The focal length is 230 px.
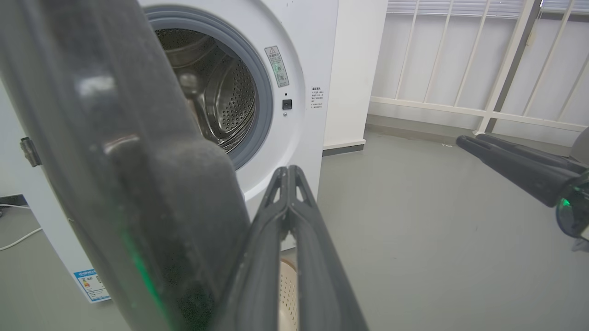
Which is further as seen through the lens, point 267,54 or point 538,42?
point 538,42

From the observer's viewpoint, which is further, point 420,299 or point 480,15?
point 480,15

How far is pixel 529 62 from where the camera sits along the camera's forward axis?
132.1 cm

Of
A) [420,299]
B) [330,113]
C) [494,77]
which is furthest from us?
[494,77]

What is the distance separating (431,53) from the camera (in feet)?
5.103

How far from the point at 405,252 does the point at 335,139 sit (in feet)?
2.397

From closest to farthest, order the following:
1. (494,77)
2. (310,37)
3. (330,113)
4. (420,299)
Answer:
(310,37) < (420,299) < (330,113) < (494,77)

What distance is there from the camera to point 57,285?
1.930 feet

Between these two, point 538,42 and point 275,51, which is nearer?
point 275,51

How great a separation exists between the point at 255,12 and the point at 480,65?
5.613 feet

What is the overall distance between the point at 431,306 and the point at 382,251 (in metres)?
0.196

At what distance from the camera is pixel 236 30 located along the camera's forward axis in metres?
0.409

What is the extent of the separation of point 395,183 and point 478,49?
1.124m

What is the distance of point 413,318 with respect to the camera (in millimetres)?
558

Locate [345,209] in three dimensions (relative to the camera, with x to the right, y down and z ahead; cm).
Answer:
(21.7, 20.7, 93.2)

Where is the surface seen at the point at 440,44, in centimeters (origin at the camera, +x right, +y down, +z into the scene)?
(99.9, -77.9, 149.9)

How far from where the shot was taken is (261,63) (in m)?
0.449

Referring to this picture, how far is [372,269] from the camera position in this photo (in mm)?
687

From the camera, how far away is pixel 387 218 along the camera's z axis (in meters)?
0.892

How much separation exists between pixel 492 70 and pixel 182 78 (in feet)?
6.004

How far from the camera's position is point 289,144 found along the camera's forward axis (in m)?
0.551

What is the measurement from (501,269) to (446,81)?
1.352 meters

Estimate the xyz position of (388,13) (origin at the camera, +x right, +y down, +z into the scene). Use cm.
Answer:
(66.9, -102.6, 155.9)
